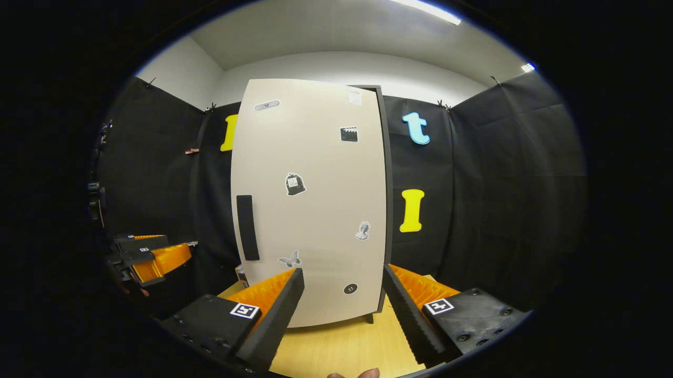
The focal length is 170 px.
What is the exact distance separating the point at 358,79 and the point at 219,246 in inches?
69.56

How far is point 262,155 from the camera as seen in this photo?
305 mm

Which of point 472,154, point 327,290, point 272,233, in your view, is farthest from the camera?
point 472,154

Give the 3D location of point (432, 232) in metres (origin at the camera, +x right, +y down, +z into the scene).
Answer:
(0.688, 0.325, 1.046)

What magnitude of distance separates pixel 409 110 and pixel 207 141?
1462 mm

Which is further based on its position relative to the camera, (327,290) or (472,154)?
(472,154)

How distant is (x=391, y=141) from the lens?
102.6 cm

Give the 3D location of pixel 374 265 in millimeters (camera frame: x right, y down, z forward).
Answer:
(101, 229, 417)

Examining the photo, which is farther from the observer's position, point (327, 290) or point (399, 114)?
point (399, 114)

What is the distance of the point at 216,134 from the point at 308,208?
106.3 cm

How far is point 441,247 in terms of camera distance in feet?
3.432

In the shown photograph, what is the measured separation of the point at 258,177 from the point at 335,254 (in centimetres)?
26.1

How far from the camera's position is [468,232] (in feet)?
2.746

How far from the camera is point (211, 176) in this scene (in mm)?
866

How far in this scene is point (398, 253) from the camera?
1.064 m

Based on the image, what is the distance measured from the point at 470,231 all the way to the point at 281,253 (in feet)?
3.647

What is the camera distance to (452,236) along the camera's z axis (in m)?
0.993

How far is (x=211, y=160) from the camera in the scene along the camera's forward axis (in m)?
0.871

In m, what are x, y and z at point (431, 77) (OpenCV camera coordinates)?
(0.930, -1.288, 1.085)

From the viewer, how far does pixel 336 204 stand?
1.232 ft

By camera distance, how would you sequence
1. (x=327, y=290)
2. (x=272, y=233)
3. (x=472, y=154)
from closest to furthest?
1. (x=272, y=233)
2. (x=327, y=290)
3. (x=472, y=154)

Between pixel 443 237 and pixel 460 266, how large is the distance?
11.79 inches
